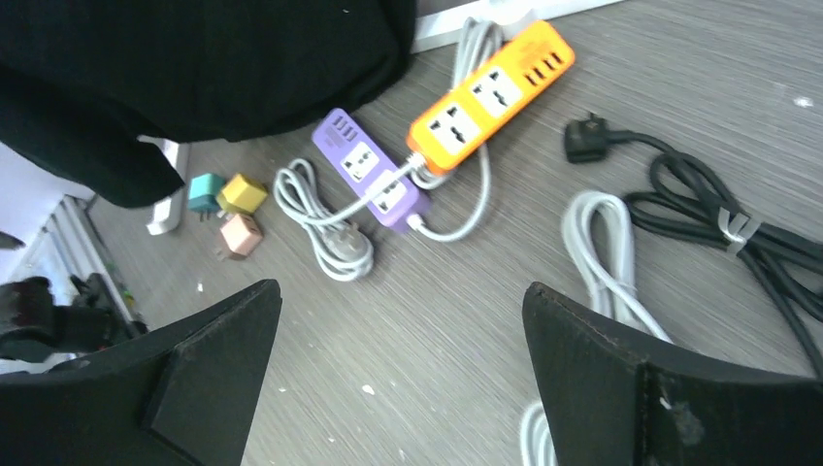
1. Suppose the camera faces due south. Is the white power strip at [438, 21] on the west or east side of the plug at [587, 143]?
east
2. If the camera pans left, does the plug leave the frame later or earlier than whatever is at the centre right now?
earlier
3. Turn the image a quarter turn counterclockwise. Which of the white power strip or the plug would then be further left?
the white power strip
